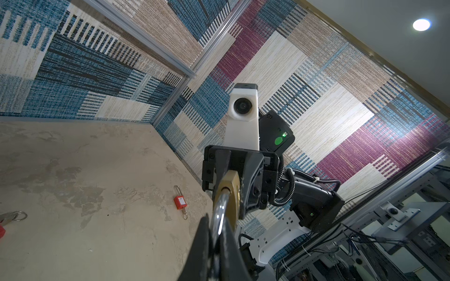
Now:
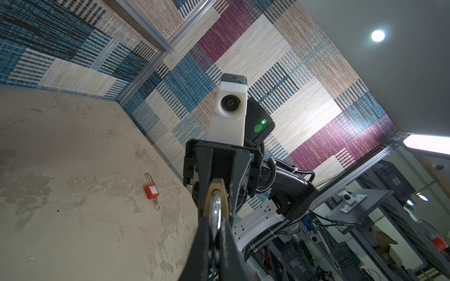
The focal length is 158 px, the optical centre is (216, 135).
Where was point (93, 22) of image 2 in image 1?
[132, 64]
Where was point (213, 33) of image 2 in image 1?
[230, 55]
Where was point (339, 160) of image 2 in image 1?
[378, 169]
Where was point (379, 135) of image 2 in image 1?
[427, 138]
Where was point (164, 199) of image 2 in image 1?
[191, 210]
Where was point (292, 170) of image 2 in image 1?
[314, 180]
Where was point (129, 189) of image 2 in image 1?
[161, 200]
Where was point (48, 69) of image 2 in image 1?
[101, 104]
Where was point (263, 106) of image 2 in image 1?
[283, 117]
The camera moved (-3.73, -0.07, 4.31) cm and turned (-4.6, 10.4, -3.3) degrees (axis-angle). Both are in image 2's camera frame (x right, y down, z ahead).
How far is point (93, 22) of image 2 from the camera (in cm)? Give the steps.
Same point in image 1: (132, 64)
Lens distortion: small, but non-square pixels can throw off triangulation
Depth ≈ 49.2 cm
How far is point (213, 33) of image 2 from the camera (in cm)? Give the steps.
Same point in image 1: (230, 55)
Lens distortion: small, but non-square pixels can throw off triangulation
Depth ≈ 77.1 cm
